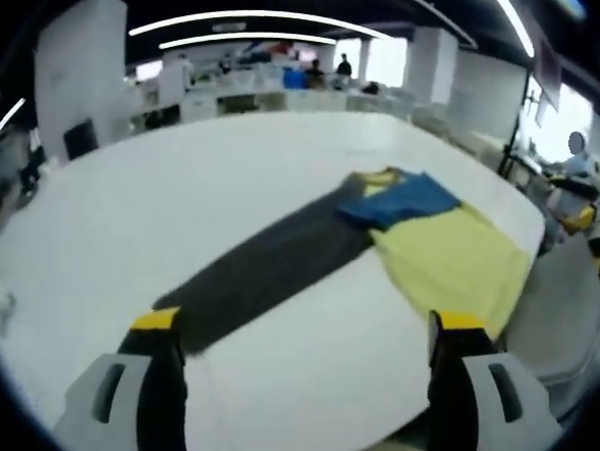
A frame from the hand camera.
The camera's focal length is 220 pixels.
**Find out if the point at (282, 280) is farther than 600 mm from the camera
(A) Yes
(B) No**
(B) No

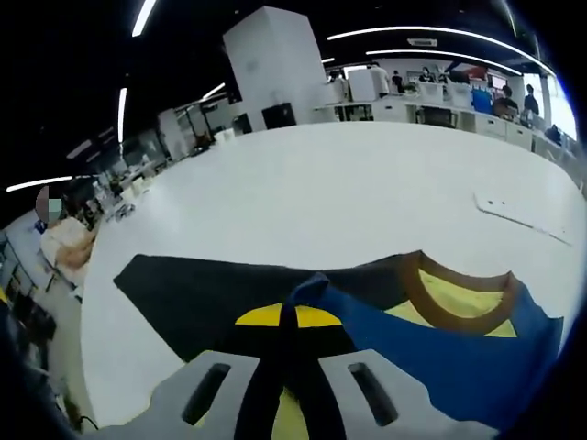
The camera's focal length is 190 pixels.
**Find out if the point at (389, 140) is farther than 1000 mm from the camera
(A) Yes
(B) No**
(B) No

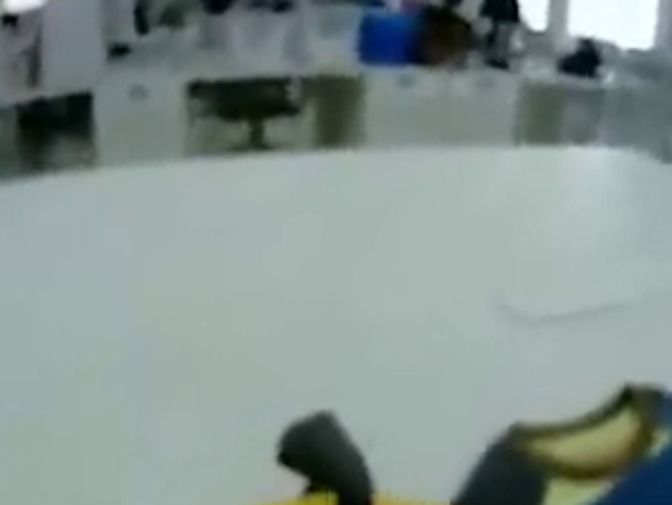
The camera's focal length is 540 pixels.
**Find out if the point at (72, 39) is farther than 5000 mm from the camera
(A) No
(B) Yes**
(A) No

